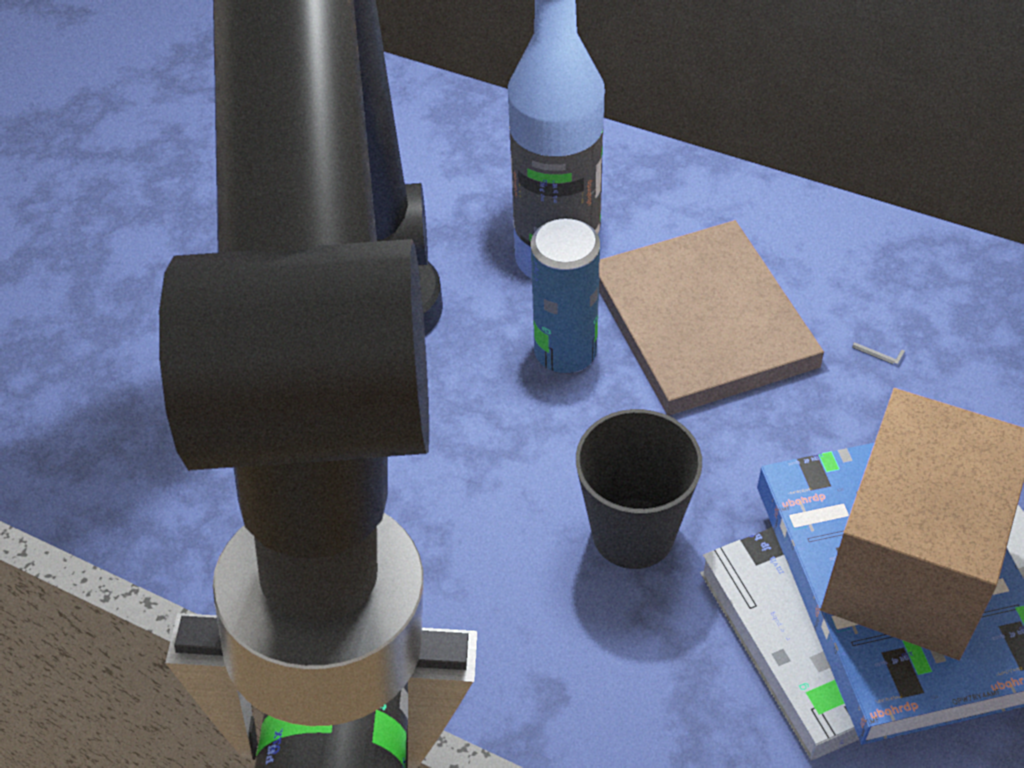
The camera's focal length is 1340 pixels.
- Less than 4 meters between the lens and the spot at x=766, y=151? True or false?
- True.
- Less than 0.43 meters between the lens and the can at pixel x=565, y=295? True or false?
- False.
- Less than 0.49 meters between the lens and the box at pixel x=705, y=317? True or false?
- False.
